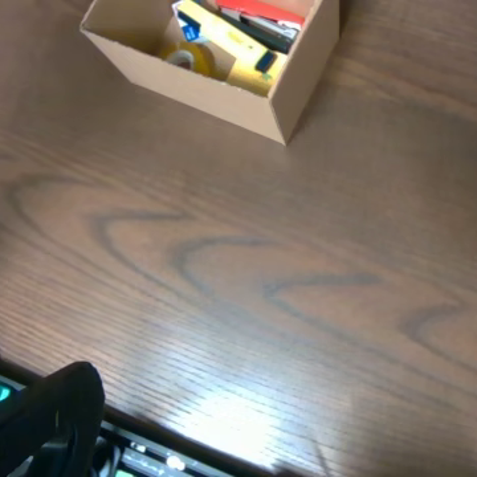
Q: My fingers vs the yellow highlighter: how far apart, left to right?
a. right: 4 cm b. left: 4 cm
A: b
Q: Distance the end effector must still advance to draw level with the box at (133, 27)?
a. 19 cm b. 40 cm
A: b
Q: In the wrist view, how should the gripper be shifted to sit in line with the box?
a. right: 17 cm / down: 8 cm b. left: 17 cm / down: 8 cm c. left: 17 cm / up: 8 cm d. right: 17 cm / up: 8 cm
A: c
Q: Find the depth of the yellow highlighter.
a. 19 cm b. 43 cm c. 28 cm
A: b
